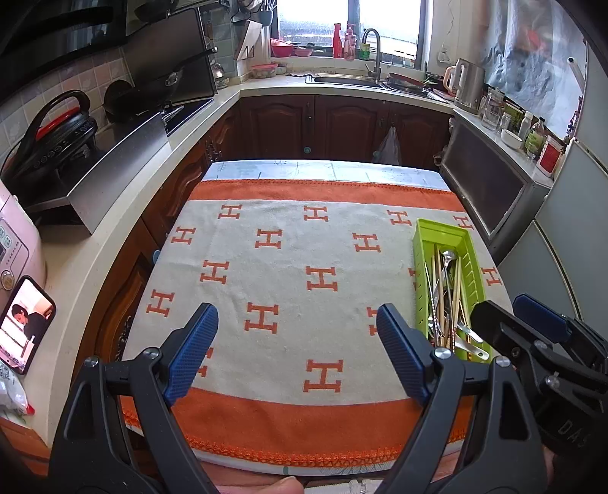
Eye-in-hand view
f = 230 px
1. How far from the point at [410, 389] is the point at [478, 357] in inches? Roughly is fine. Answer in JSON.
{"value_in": 11}
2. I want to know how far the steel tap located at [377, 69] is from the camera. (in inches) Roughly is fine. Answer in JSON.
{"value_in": 44}
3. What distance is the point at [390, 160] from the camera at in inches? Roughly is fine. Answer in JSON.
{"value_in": 43}
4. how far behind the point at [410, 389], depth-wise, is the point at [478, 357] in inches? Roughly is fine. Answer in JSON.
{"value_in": 6}
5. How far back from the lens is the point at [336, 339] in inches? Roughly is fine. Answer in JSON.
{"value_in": 12}
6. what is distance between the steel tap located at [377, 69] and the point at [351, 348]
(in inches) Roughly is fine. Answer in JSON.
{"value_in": 59}
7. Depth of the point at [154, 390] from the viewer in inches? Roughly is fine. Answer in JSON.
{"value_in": 2}
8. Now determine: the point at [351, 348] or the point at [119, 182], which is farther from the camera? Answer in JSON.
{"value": "point at [119, 182]"}
